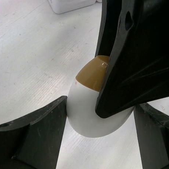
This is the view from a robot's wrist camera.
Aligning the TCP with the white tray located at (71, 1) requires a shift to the left.
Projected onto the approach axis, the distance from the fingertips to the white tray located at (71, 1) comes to 19.2 centimeters.
